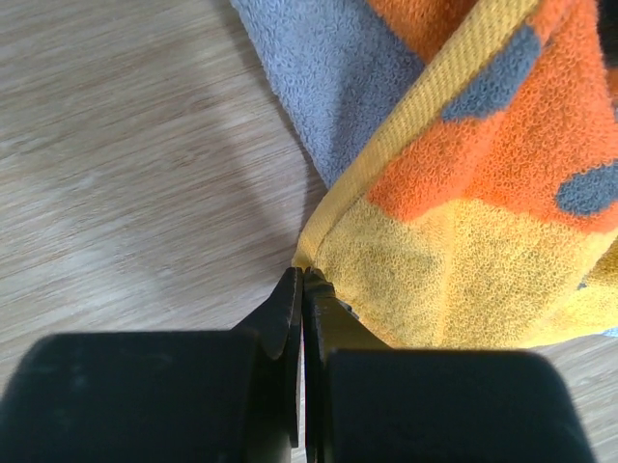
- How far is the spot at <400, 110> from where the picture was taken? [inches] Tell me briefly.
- From where the picture was taken, the spot at <400, 110> is about 4.1 in away.
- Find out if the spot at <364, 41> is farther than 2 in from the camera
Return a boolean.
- true
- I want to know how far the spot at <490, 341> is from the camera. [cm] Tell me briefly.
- In this image, the depth of the spot at <490, 341> is roughly 14.7 cm.
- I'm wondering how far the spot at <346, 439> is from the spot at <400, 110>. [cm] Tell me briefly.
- The estimated distance from the spot at <346, 439> to the spot at <400, 110> is 9.3 cm.
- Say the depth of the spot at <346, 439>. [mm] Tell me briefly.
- In camera coordinates, the spot at <346, 439> has a depth of 29 mm.
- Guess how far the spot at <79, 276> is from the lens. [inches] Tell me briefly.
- In this image, the depth of the spot at <79, 276> is roughly 5.3 in.
